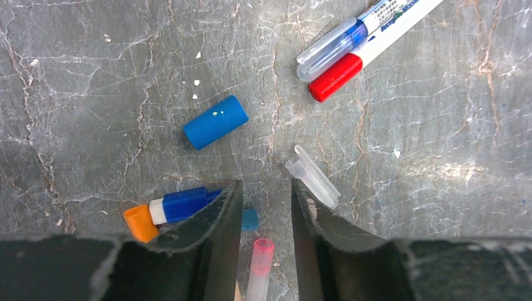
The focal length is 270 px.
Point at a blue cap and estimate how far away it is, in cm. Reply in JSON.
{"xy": [224, 117], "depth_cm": 13.4}
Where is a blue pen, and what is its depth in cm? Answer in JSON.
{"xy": [346, 37], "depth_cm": 14.2}
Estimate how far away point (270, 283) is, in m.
0.177
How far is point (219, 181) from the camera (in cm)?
15.5
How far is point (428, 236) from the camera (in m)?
0.198
